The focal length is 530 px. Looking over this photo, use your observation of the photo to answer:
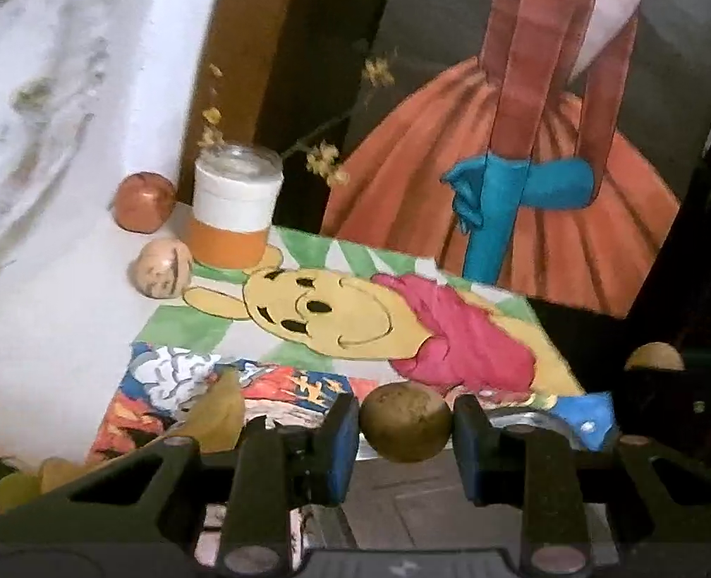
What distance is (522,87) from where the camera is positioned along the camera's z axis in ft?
2.385

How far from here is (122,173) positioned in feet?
1.788

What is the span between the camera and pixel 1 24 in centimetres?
22.9

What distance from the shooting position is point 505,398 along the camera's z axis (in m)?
0.393

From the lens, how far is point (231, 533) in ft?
0.222

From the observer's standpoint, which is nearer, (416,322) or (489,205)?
(416,322)

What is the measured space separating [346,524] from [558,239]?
70.7 cm

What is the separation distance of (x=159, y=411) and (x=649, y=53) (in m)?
0.846

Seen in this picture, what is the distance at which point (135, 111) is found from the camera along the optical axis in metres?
0.528

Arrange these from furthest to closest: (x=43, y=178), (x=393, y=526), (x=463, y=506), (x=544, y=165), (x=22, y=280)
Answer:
(x=544, y=165), (x=22, y=280), (x=43, y=178), (x=463, y=506), (x=393, y=526)

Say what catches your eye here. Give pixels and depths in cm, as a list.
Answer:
- counter (48, 328): 34.2 cm
- small round olive-brown fruit (405, 421): 14.7 cm

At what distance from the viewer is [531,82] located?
72.3 cm

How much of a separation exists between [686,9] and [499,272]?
578 millimetres

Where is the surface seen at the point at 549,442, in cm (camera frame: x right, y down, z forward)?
(3.8, 3.0, 9.5)

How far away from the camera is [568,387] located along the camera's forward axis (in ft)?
1.501

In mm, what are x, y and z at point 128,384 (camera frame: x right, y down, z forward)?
(-153, 63, 323)

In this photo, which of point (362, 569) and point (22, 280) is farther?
point (22, 280)

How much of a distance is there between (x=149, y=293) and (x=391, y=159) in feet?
1.566
